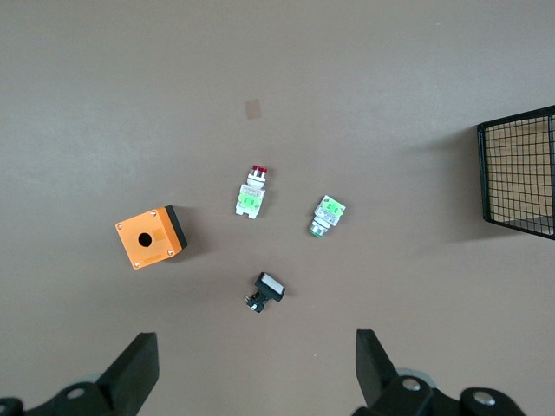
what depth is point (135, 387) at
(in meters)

Point (135, 387) sits about 0.127 m away.

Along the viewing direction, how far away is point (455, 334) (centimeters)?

It's about 57.5 cm away.

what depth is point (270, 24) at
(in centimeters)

51.8 cm.

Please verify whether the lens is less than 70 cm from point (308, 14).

yes

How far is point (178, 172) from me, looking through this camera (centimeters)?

The depth is 55.7 cm.

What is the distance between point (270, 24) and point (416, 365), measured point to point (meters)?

That's roughly 0.619 m.

